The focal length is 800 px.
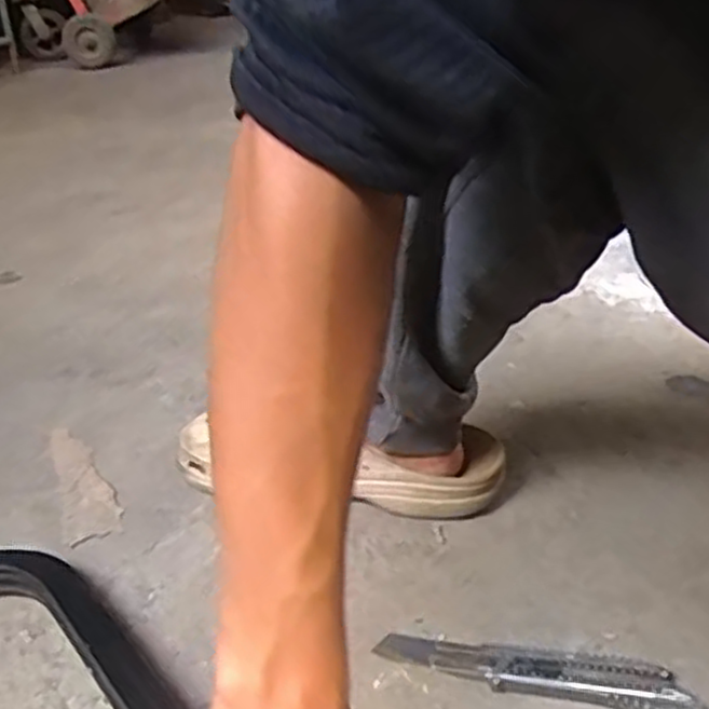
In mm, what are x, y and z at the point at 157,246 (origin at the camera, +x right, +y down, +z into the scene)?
(-295, -161, 1209)

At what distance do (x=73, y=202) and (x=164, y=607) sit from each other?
1.118 metres

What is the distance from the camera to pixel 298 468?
0.932ft

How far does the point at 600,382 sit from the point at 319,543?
1.853 ft

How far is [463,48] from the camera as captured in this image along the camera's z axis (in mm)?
229

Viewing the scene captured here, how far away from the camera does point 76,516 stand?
0.628 m

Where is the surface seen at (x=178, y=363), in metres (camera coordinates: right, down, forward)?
(-0.186, 0.009, 0.851)

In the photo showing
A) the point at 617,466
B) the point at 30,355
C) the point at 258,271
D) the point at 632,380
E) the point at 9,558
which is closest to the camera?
the point at 258,271

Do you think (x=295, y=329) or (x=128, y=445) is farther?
(x=128, y=445)

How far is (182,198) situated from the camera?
141.2 centimetres

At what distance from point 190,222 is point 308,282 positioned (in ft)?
3.445

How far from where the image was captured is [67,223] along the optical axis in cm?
138.2

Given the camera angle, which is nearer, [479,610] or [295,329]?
[295,329]

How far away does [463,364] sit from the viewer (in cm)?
51.8

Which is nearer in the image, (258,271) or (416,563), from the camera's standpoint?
(258,271)

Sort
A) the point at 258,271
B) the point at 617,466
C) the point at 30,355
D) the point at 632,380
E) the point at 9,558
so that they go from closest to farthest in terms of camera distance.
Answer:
the point at 258,271
the point at 9,558
the point at 617,466
the point at 632,380
the point at 30,355

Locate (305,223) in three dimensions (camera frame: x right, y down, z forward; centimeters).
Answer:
(-1.6, -4.3, 26.8)

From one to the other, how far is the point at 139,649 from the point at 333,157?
0.376m

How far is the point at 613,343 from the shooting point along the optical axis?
0.864 metres

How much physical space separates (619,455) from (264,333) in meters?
0.473

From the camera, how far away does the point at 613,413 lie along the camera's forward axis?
727mm

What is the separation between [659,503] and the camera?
61.0cm

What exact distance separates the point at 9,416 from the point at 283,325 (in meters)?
0.597
